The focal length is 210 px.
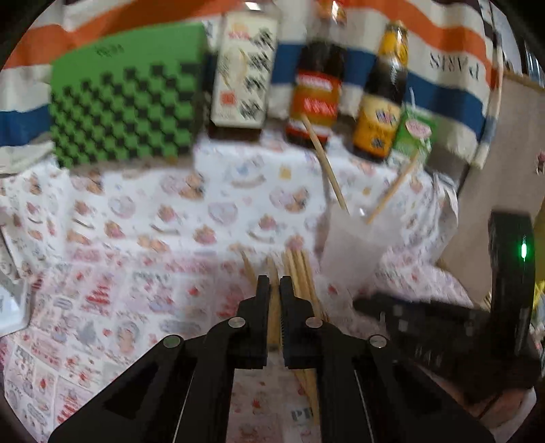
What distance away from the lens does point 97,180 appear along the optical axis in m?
0.181

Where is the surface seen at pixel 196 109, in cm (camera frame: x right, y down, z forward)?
(-7.2, -11.2, 16.8)

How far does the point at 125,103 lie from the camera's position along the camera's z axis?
12.9 centimetres

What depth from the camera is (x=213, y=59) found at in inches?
6.86

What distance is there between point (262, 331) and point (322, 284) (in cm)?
20.8

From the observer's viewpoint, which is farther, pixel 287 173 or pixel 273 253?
pixel 273 253

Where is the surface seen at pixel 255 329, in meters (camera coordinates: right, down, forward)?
(-0.006, 0.042, 0.079)

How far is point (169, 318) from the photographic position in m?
0.190

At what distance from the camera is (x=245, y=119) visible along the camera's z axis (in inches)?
8.56

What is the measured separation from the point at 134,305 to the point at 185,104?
216 mm

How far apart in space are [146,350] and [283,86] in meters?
0.343

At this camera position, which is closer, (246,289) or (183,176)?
(183,176)

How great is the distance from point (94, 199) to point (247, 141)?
210mm

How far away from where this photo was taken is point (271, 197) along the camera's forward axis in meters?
0.257

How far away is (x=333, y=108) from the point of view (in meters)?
0.228

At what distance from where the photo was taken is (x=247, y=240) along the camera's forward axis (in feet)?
0.949

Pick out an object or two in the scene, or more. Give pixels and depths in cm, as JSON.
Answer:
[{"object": "green carton", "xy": [414, 136], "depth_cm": 26.2}, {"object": "green checkered box", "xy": [126, 102], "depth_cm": 12.9}]

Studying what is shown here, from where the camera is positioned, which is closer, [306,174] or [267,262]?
[306,174]
